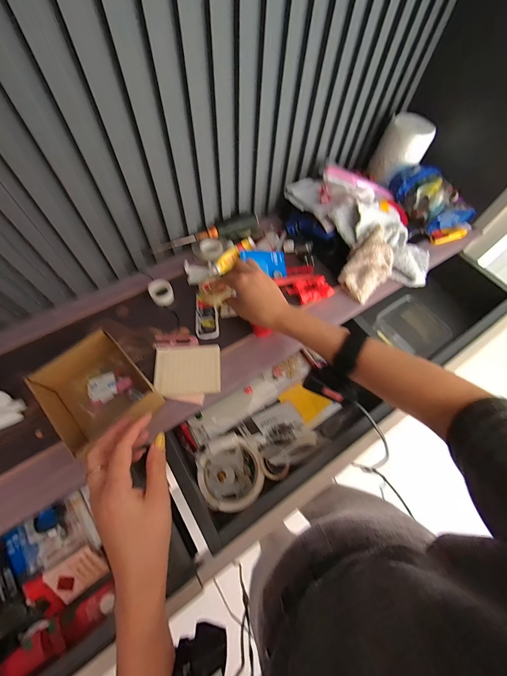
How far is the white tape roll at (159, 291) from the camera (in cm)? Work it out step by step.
Opposite edges: (160, 278), (160, 307)
Physical span across the view ≈ 4.9 cm
Apparent span = 307 - 278 = 29 px
Focal length ≈ 270 px
Depth = focal length × physical span / apparent span = 270 × 4.9 / 29 = 45.6 cm
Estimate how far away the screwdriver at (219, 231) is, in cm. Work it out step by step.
Opposite edges: (152, 250), (259, 225)
Physical span across the view ≈ 21.1 cm
Apparent span = √((259 - 152)² + (250 - 225)²) = 110 px
Depth = focal length × physical span / apparent span = 270 × 21.1 / 110 = 51.8 cm
